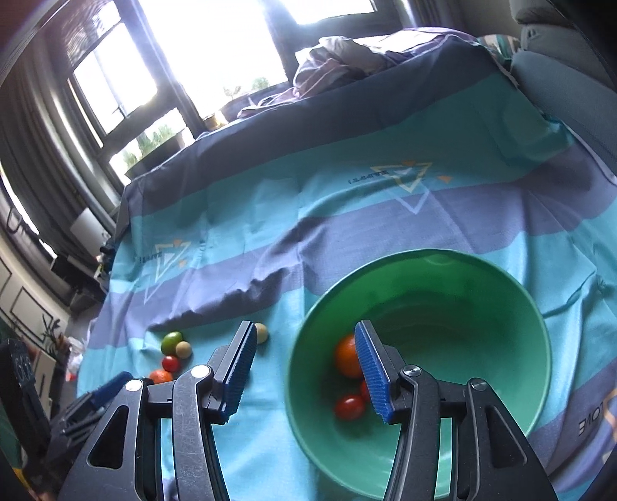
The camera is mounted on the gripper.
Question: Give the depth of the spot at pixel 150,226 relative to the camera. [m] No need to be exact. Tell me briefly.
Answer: It's about 0.58 meters away.

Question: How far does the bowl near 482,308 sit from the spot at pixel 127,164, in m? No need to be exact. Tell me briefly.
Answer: Best guess: 1.72 meters.

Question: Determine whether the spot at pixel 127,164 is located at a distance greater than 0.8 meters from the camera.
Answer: yes

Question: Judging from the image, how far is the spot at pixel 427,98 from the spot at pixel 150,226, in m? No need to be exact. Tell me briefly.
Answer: 0.80 meters

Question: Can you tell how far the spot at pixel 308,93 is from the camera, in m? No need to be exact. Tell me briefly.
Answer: Around 0.48 meters.

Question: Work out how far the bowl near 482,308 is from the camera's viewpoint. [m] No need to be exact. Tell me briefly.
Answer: Estimated at 0.18 meters.

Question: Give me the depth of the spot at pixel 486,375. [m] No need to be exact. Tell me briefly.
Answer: 0.15 meters.

